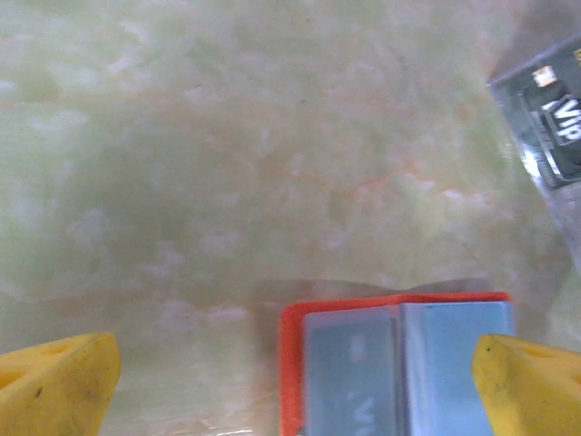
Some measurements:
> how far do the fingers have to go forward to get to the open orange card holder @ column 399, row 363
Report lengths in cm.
Approx. 5 centimetres
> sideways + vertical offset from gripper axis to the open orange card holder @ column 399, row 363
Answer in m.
0.05 metres right, then 0.07 metres down
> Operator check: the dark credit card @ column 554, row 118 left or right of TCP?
Right
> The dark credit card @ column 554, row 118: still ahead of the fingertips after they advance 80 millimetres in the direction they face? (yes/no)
Yes
